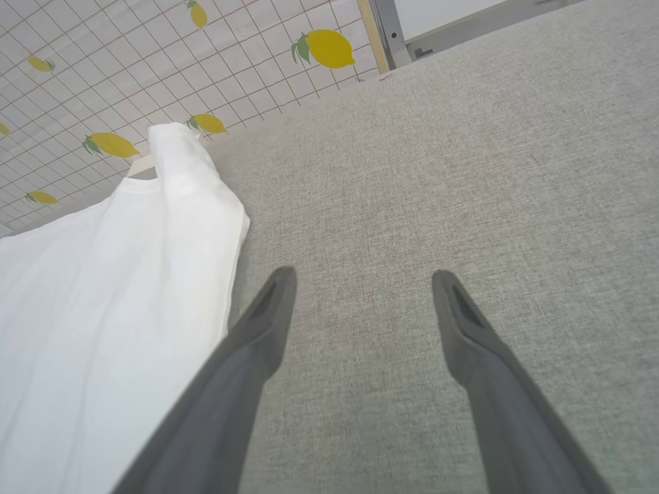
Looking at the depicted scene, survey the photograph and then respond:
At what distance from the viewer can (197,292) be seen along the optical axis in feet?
0.610

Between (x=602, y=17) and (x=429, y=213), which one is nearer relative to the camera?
(x=429, y=213)

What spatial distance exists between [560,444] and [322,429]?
0.298ft

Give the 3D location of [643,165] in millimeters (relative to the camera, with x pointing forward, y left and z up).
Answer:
(134, -133, 34)

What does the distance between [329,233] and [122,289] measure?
14.2cm

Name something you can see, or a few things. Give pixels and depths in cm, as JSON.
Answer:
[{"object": "white shirt", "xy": [79, 325], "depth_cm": 22.6}]

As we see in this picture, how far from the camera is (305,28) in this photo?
668 millimetres

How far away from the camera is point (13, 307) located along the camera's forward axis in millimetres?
280

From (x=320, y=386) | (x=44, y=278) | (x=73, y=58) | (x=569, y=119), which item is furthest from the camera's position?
(x=73, y=58)

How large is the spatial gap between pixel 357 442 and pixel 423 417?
2.5 centimetres

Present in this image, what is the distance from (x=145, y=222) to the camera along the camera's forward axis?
26.6 centimetres

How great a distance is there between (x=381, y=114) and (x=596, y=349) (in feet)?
0.609

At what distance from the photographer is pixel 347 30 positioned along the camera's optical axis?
26.28 inches

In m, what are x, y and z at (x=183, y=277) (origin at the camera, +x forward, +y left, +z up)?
(0.192, 0.078, -0.016)

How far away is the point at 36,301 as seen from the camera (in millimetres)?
269

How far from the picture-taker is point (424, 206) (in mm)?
168

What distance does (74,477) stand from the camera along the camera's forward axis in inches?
6.37

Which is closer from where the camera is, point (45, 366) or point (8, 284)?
point (45, 366)
